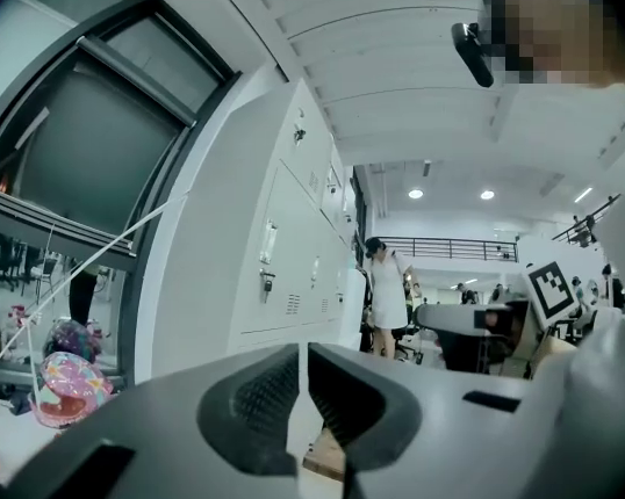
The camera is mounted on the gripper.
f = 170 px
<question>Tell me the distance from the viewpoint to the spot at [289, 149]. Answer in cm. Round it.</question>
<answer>49 centimetres</answer>
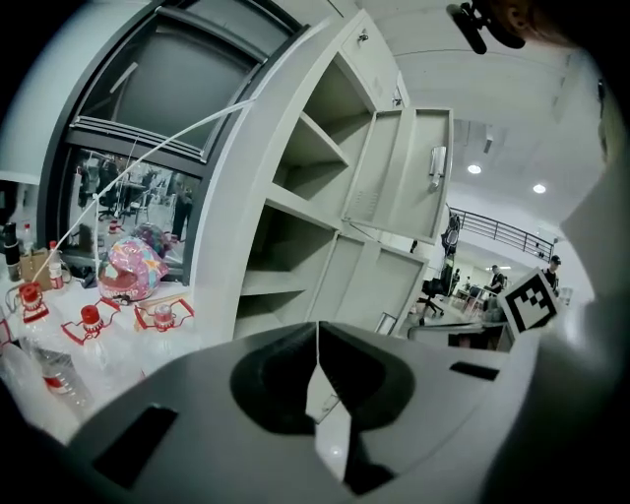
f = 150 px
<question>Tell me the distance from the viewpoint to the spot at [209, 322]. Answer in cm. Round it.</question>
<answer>32 centimetres</answer>
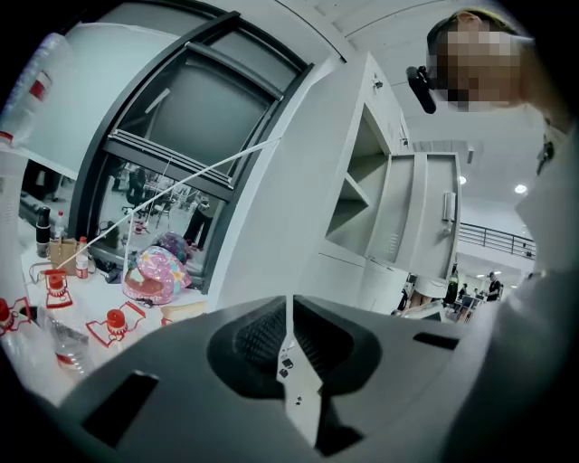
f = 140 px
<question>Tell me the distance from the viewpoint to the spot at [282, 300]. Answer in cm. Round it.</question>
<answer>10 centimetres</answer>
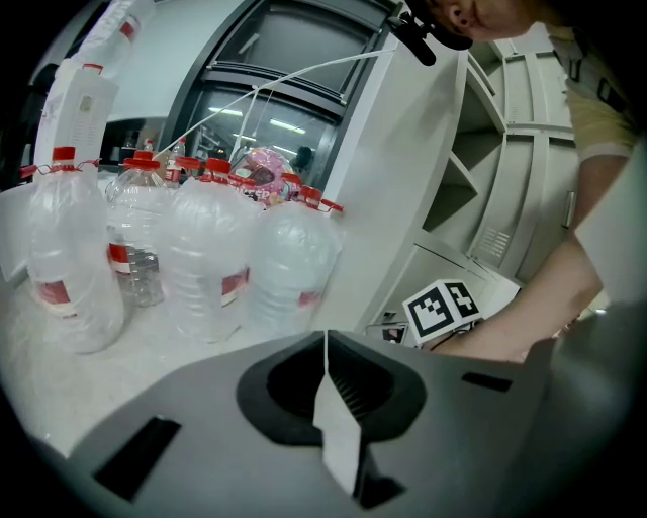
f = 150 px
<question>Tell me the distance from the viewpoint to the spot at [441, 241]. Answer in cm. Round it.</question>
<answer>27 centimetres</answer>
